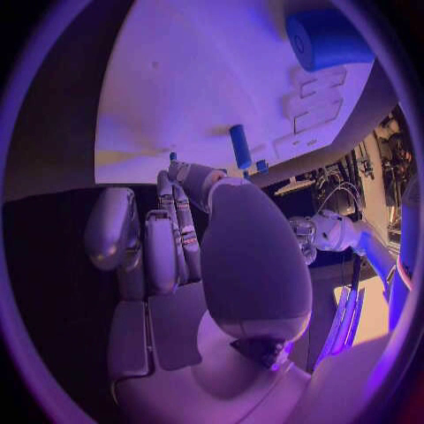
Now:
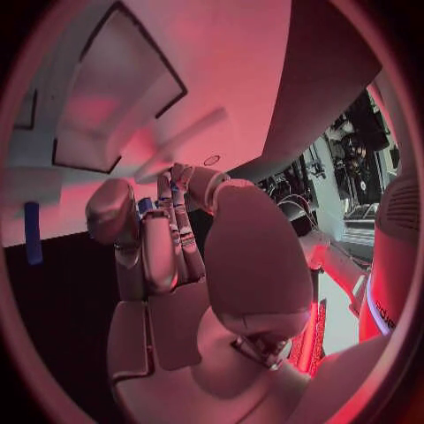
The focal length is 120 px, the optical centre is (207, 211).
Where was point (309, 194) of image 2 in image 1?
[359, 189]
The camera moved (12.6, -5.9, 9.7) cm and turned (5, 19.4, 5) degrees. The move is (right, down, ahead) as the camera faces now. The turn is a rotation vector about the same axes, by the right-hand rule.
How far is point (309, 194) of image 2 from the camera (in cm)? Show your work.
Same point in image 1: (359, 189)
Lens distortion: too large to triangulate
Depth by eye ≈ 48.4 cm
